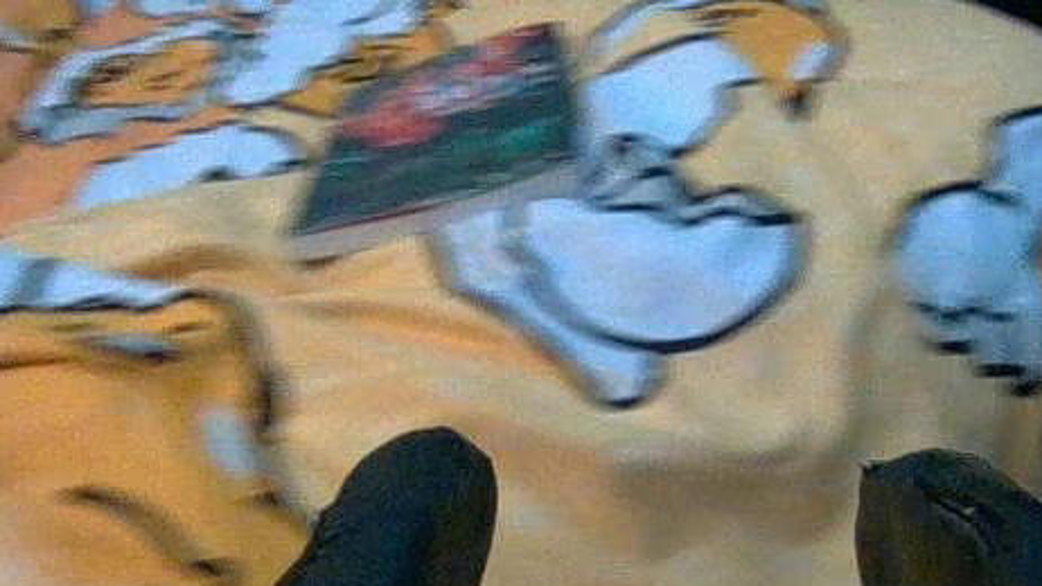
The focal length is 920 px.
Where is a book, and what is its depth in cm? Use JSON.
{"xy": [463, 134], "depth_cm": 44.7}
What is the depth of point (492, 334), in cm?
34.1
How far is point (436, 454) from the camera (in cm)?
9.8
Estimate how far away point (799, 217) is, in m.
0.383
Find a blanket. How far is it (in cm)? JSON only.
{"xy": [873, 224], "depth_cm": 40.6}
